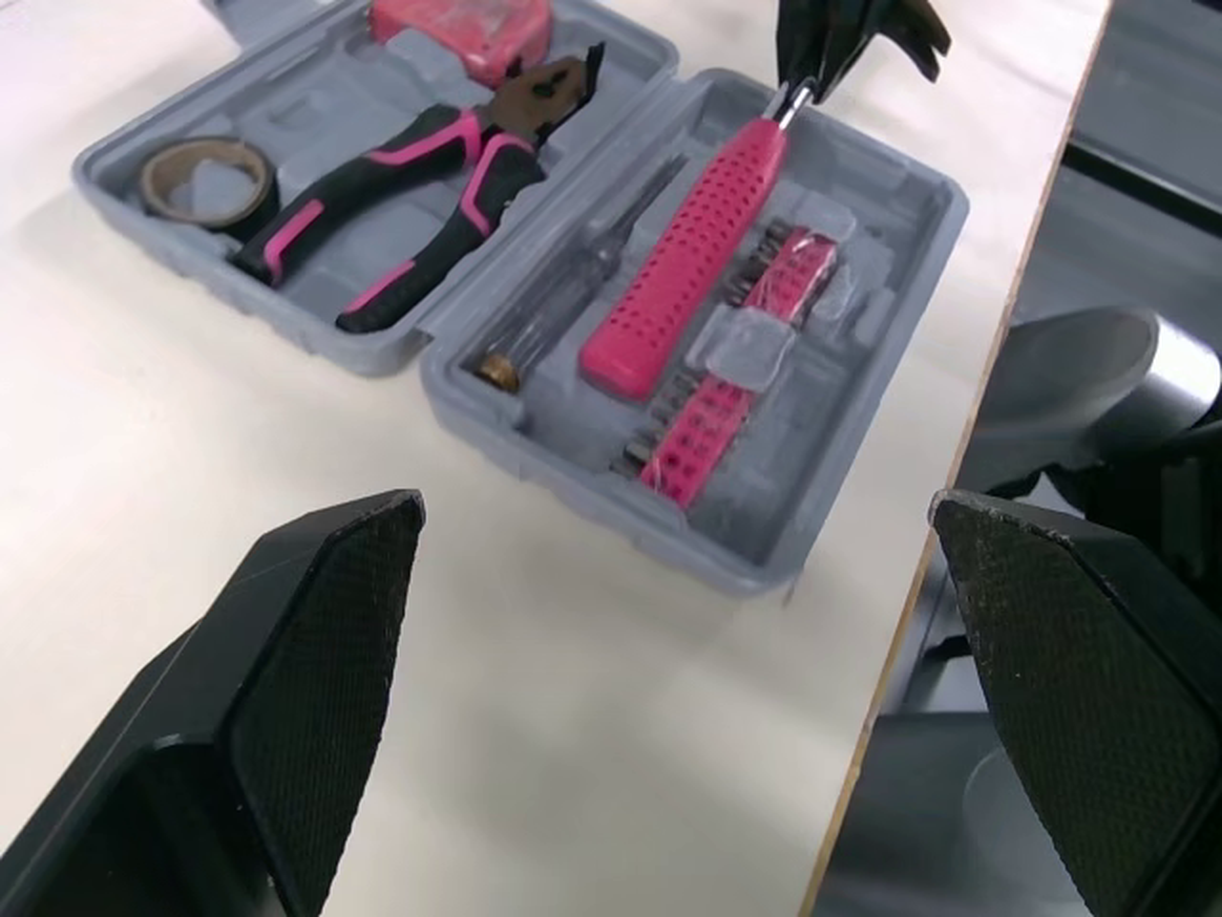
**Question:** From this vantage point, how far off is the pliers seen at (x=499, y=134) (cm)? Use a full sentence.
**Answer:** The z-distance from the camera to the pliers seen at (x=499, y=134) is 26.7cm.

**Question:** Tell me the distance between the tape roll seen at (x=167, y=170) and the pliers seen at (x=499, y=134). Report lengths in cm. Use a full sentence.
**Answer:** Between the tape roll seen at (x=167, y=170) and the pliers seen at (x=499, y=134), the distance is 10.9cm.

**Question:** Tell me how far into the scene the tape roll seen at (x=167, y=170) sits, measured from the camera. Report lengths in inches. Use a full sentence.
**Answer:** Measured from the camera, the tape roll seen at (x=167, y=170) is 9.4in away.

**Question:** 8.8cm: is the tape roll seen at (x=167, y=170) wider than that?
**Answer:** No.

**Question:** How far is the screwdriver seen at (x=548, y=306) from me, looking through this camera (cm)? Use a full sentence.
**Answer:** The camera sees the screwdriver seen at (x=548, y=306) at a depth of 23.6cm.

